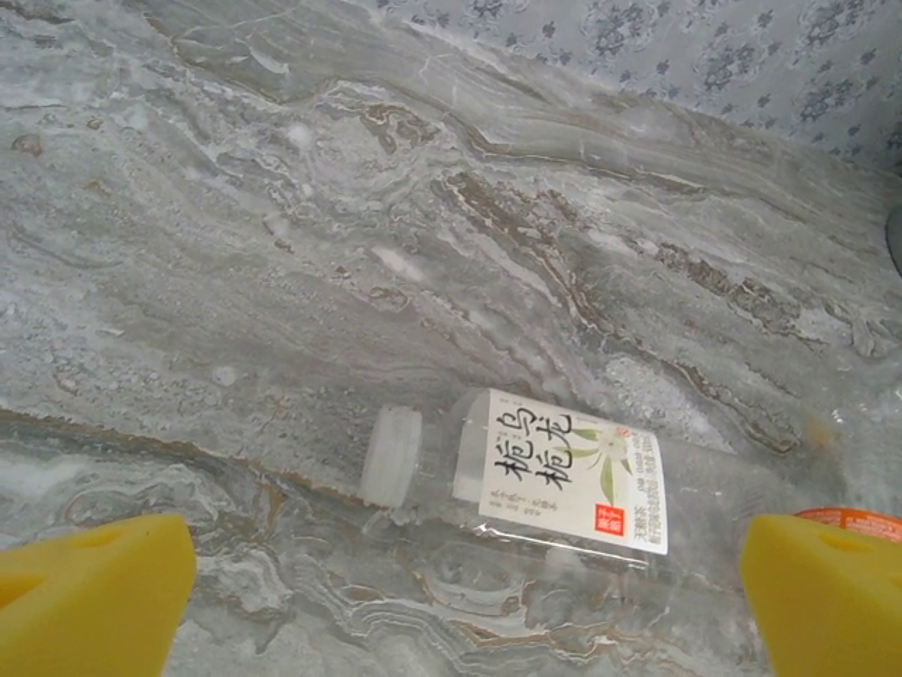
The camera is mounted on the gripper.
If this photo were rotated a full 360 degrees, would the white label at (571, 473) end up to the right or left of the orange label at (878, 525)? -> left
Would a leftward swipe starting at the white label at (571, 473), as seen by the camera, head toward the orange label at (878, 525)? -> no
